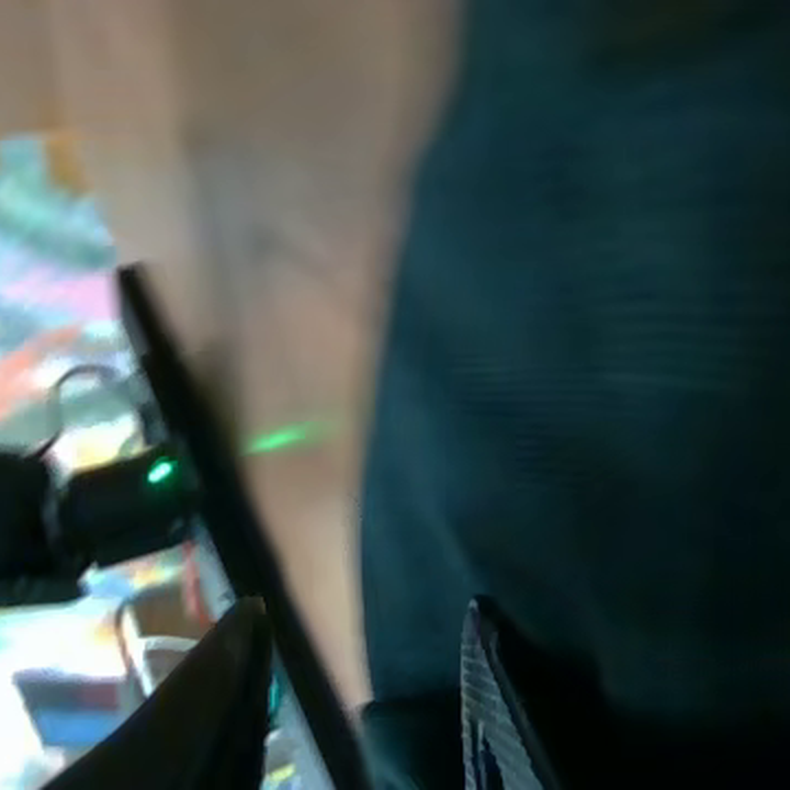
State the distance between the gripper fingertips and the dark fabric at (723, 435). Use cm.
5.6
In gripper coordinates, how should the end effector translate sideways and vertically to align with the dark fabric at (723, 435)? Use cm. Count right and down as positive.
[4.8, -2.6]
